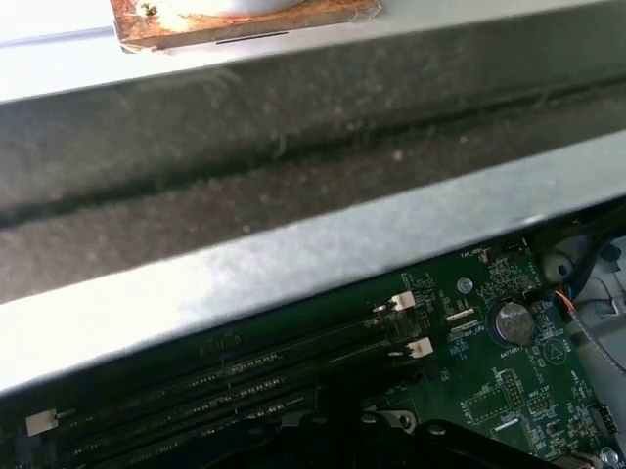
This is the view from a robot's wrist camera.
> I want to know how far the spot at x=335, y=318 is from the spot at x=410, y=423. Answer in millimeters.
approx. 56 mm
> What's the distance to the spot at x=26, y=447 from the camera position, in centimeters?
approx. 13.2 cm
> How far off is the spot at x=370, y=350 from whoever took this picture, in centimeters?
approx. 17.1 cm
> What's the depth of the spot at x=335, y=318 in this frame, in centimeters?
approx. 17.3 cm
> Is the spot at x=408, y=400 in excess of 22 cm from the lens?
nope
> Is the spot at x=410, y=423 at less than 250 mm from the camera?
yep
